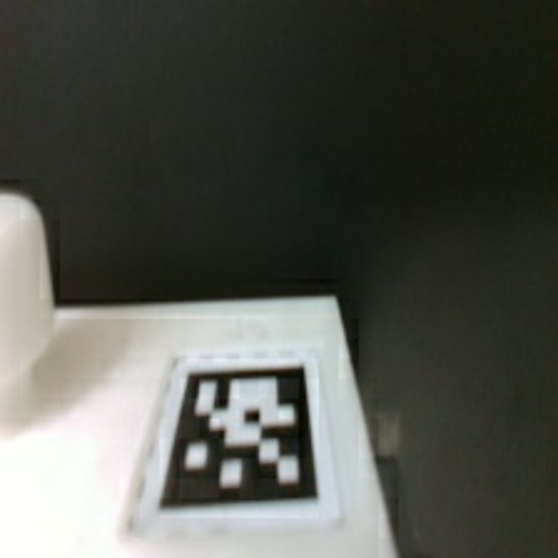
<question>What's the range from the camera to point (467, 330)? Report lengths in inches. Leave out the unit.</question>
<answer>3.8</answer>
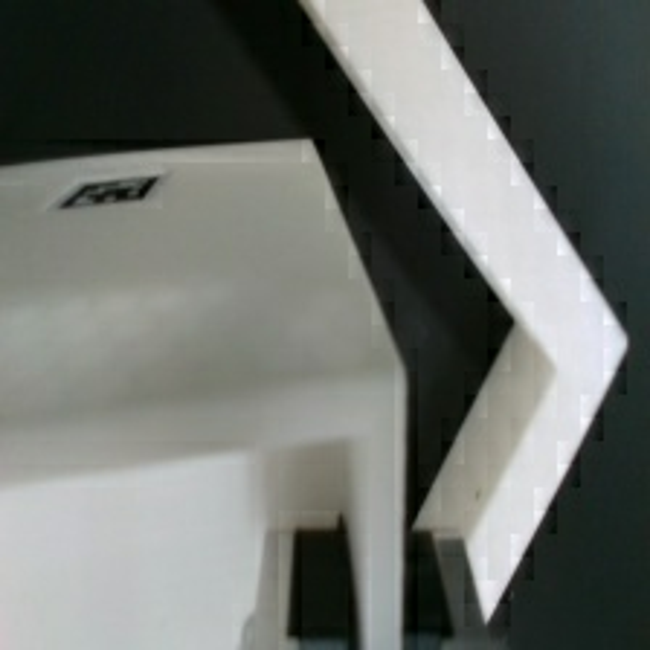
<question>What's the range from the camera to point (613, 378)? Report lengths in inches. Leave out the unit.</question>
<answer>7.8</answer>
